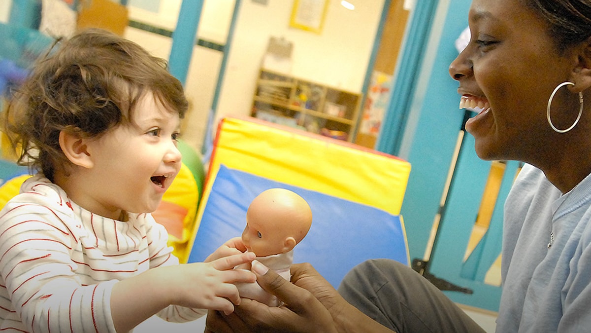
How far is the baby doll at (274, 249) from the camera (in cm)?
55.7
